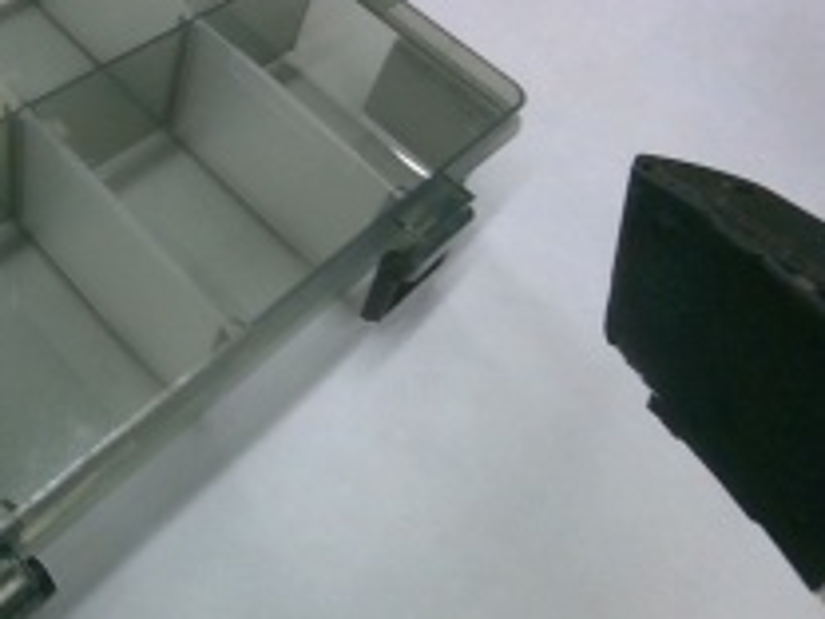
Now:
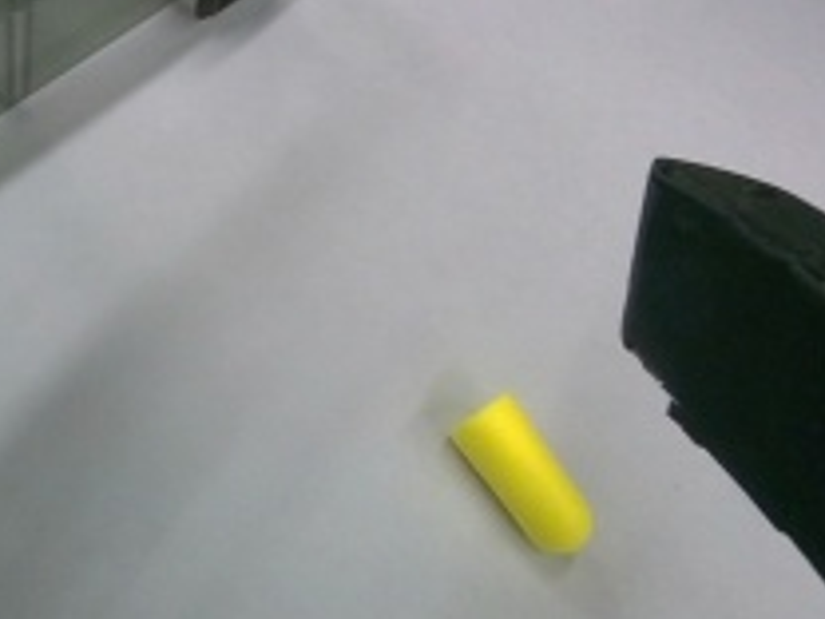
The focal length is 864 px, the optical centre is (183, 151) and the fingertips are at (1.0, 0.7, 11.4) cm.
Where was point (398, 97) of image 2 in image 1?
[552, 408]
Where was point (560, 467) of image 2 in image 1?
out of view
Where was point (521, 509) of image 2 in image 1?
out of view
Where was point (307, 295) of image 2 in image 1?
out of view
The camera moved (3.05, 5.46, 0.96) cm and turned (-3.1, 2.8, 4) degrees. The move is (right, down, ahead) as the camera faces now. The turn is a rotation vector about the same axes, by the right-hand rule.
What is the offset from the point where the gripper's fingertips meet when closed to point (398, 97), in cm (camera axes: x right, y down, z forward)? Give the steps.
Same point in image 1: (552, 408)
Lens distortion: small
Corrected for the turn = (552, 408) rotated by (3.1, -2.8, -4) degrees = (513, 330)
Shift in y = 330 - 97 = 233 px
Pixels from centre = 330 - 151 = 179 px
Depth = (focal length * move down - pixels from centre * move ahead) / shift = (864 * 5.46 - 179 * 0.96) / 233 = (4717.44 - 171.84) / 233 = 4545.6 / 233 = 19.5 cm
Right of the camera = (x - centre x) * depth / focal length = (398 - 183) * 19.5 / 864 = 4.9 cm
Down from the camera = (y - centre y) * depth / focal length = (97 - 151) * 19.5 / 864 = -1.2 cm
Offset = (right, down, depth) - fingertips = (4.9, -1.2, 19.5) - (1.0, 0.7, 11.4) = (3.9, -1.9, 8.1) cm
Would closing now pinch that exact spot? no
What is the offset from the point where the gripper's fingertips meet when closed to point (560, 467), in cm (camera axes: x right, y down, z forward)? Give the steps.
Same point in image 1: out of view, so can't triangulate
Depth by eye ~ 13.8 cm
Right of the camera = (x - centre x) * depth / focal length = (560 - 183) * 13.8 / 864 = 6.0 cm
Down from the camera = (y - centre y) * depth / focal length = (467 - 151) * 13.8 / 864 = 5.0 cm
Offset = (right, down, depth) - fingertips = (6.0, 5.0, 13.8) - (1.0, 0.7, 11.4) = (5.0, 4.3, 2.4) cm
Would closing now pinch that exact spot? no
